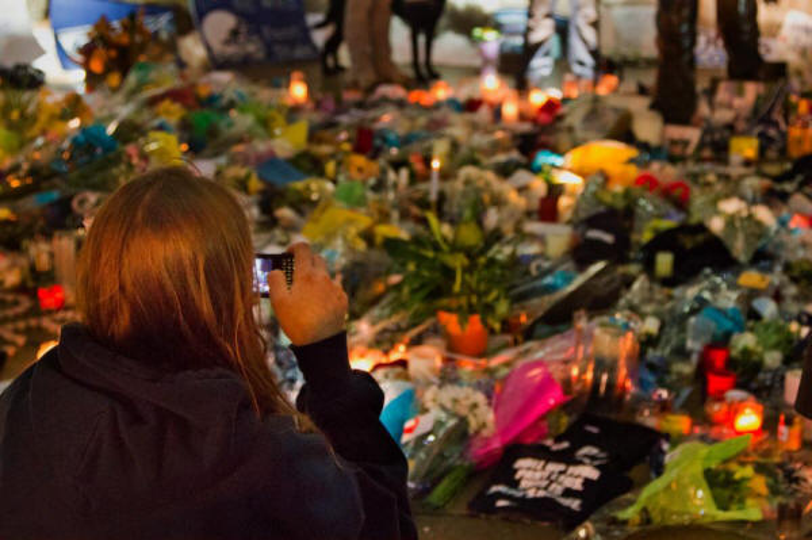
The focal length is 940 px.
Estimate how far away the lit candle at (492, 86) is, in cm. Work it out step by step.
Opposite edges: (491, 73), (491, 103)
Actual size ≈ 27.0 cm
Size in pixels = 103 − 73 = 30 px
Depth = focal length × actual size / size in pixels = 940 × 27.0 / 30 = 846.0 cm
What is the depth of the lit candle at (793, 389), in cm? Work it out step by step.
Opposite edges: (794, 369), (788, 404)
Actual size ≈ 11.7 cm
Size in pixels = √((794 − 788)² + (404 − 369)²) = 36 px
Depth = focal length × actual size / size in pixels = 940 × 11.7 / 36 = 305.5 cm
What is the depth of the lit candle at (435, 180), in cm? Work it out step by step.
Opposite edges: (436, 156), (434, 203)
Actual size ≈ 19.5 cm
Size in pixels = √((436 − 434)² + (203 − 156)²) = 47 px
Depth = focal length × actual size / size in pixels = 940 × 19.5 / 47 = 390.0 cm
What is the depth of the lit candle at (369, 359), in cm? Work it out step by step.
Opposite edges: (349, 353), (386, 359)
Actual size ≈ 13.1 cm
Size in pixels = √((386 − 349)² + (359 − 353)²) = 37 px
Depth = focal length × actual size / size in pixels = 940 × 13.1 / 37 = 332.8 cm
